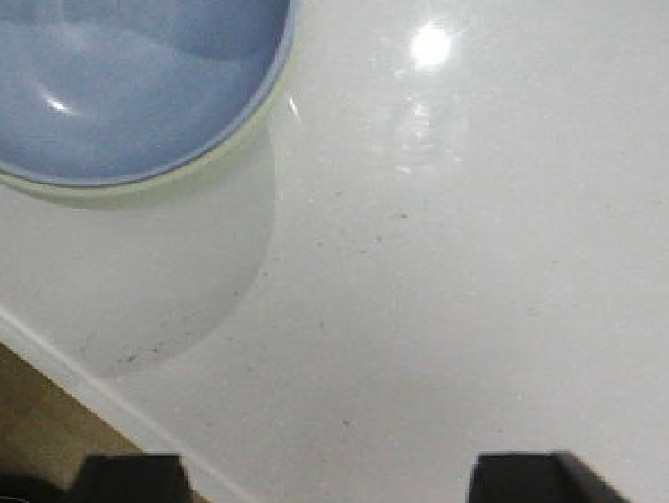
I want to know how far the spot at x=143, y=426 is from the camera.
[A] 19.3 centimetres [B] 12.2 centimetres [C] 7.7 centimetres [D] 30.6 centimetres
D
Tell me if the spot at x=492, y=494 is farther away than the spot at x=487, y=208.
[A] Yes [B] No
B
Distance of the spot at x=371, y=466 from the lens?
[A] 30.4 centimetres [B] 57.2 centimetres
A
